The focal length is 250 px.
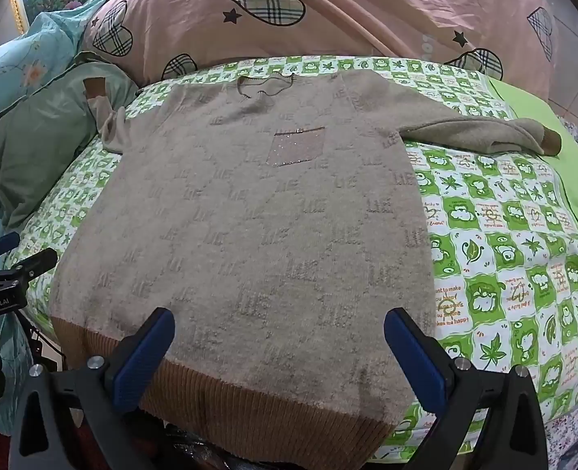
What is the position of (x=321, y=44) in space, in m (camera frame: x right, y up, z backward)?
(0.083, 0.454, -0.467)

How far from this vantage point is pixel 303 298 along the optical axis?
0.18 metres

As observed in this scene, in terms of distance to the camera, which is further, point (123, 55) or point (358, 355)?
point (123, 55)

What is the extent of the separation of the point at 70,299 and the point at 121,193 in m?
0.18

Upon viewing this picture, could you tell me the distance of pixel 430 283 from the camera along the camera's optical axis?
0.17 meters

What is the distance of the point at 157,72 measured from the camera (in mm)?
551

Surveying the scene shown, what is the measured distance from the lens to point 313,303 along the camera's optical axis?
0.591ft

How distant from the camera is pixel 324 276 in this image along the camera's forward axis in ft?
0.63

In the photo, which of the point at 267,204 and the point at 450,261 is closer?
the point at 450,261

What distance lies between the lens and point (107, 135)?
450mm

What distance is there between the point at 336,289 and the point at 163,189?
27.5cm

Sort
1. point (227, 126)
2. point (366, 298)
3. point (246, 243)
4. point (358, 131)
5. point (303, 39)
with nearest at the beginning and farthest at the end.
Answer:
point (366, 298) < point (246, 243) < point (358, 131) < point (227, 126) < point (303, 39)

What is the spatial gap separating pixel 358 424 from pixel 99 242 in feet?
1.16

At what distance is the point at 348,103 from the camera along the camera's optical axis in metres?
0.36

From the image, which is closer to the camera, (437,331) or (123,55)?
(437,331)

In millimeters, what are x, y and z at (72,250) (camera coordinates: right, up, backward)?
(-318, -21, -267)

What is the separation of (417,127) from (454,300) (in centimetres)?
23.3

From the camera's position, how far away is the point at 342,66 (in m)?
0.46

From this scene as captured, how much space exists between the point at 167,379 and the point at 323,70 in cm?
60.5

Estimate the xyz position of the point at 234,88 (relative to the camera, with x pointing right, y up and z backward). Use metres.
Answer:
(-0.113, 0.312, -0.457)

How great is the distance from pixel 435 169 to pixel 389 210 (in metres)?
0.11

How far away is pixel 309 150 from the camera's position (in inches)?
12.46

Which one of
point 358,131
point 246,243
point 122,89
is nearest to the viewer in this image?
point 246,243
